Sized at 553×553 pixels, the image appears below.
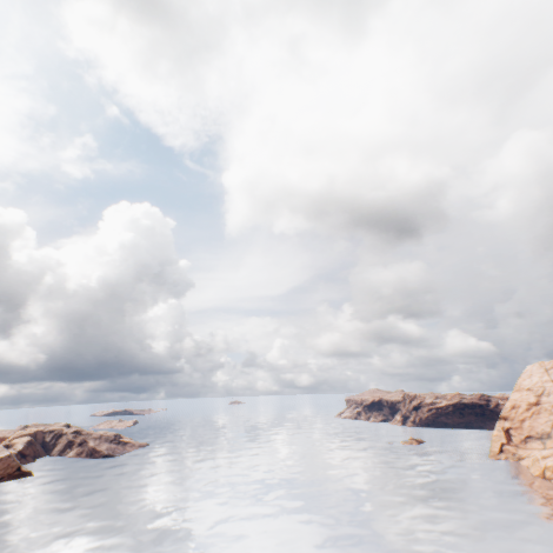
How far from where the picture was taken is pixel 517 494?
81.3 metres

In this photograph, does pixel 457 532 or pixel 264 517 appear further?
pixel 264 517

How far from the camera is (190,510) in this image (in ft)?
238

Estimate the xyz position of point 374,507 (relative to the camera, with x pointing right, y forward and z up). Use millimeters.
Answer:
(18870, 73746, -46733)

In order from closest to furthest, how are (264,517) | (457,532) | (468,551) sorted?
(468,551) → (457,532) → (264,517)

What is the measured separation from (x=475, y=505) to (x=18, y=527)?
88.9 meters

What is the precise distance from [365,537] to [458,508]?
24.0 m

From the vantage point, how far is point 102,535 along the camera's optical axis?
59.8 meters

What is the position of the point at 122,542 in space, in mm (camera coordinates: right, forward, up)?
(-26152, 57236, -45338)

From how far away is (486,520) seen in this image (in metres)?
67.5

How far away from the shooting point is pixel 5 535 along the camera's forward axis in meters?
59.5

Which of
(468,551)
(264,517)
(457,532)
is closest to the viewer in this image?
(468,551)

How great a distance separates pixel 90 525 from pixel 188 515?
61.5ft

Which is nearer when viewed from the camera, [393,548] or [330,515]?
[393,548]

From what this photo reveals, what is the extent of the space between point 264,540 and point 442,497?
42688 mm

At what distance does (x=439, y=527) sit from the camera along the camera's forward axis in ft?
211

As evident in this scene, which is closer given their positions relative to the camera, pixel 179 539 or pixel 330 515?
pixel 179 539

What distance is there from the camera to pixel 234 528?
63.1 meters

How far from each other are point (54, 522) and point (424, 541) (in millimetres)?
67138

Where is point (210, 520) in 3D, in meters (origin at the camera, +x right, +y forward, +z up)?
(-13.11, 66.99, -47.13)

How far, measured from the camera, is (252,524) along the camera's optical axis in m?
65.4

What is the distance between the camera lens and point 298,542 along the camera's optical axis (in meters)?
57.9

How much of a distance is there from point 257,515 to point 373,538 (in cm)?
2209
